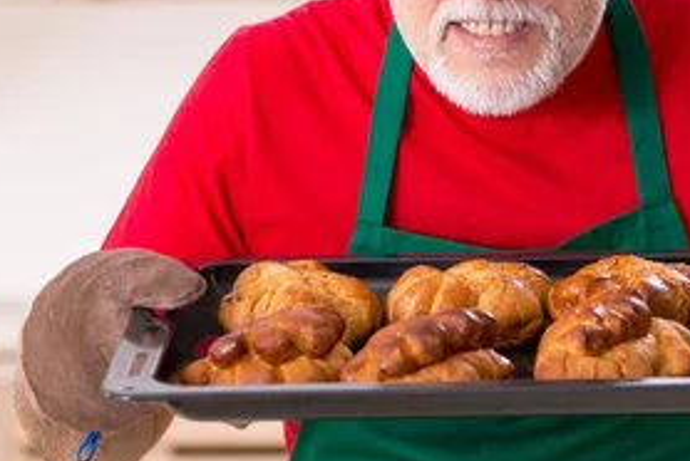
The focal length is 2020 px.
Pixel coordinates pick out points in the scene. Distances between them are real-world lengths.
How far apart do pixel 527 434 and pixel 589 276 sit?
19 centimetres

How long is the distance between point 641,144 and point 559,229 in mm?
99

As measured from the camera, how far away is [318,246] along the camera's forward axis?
5.70 feet

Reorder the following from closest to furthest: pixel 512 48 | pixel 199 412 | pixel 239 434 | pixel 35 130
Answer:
pixel 199 412, pixel 512 48, pixel 239 434, pixel 35 130

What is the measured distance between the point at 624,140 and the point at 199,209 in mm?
371

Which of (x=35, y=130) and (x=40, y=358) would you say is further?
(x=35, y=130)

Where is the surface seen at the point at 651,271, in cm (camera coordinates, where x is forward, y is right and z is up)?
(149, 22, -3)

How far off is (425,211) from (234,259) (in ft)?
0.59

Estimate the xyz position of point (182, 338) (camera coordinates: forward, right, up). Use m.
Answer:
(1.51, -0.12, -0.08)

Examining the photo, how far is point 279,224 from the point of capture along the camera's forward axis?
1747 millimetres

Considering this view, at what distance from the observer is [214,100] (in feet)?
5.81

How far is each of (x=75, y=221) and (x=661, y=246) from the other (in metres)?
2.82

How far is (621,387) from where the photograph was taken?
1.27 m

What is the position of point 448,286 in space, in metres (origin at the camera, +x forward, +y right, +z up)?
(1.51, 0.08, -0.04)

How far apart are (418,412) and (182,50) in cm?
308

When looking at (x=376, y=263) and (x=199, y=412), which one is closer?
(x=199, y=412)

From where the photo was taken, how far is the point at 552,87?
5.32 feet

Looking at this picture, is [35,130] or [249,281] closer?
[249,281]

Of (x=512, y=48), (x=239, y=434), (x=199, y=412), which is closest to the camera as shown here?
(x=199, y=412)

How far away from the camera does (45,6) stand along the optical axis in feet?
13.6

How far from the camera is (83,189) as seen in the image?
14.3 feet

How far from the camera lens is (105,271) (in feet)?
5.01

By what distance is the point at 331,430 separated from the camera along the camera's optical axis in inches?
67.8
